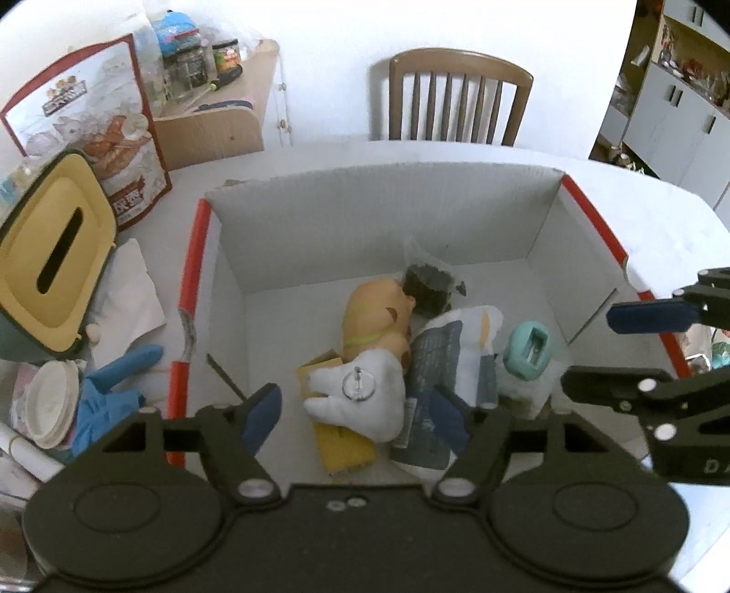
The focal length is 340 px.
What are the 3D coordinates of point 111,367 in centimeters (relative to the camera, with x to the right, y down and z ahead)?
(-19.3, 4.4, 21.3)

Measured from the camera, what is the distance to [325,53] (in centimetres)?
77.8

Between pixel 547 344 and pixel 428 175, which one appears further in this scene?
pixel 428 175

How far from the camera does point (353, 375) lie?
0.181 metres

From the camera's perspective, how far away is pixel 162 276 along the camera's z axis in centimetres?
29.8

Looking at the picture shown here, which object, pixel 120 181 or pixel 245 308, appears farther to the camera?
pixel 120 181

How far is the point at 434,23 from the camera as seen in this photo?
2.342 feet

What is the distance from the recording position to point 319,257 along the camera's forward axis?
0.264 metres

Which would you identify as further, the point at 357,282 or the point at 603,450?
the point at 357,282

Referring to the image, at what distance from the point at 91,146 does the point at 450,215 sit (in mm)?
372

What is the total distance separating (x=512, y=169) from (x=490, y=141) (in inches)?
36.51

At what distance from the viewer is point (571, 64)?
2.582 feet

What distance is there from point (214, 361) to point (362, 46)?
100.4cm

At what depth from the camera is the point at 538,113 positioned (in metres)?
0.984

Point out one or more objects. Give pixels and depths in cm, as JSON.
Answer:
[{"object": "wooden chair", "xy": [462, 63], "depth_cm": 73.9}, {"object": "grey-white pouch", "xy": [456, 346], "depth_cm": 19.7}, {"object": "small yellow carton", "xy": [342, 449], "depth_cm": 18.4}, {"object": "blue glove", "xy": [105, 411], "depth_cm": 18.8}, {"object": "white tooth-shaped plush", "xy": [360, 397], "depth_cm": 17.7}, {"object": "dark packet", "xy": [426, 284], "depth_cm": 24.3}]

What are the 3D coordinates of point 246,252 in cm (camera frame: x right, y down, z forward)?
(-8.4, -4.4, 24.4)

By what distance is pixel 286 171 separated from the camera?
1.277 ft

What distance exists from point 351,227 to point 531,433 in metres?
0.196
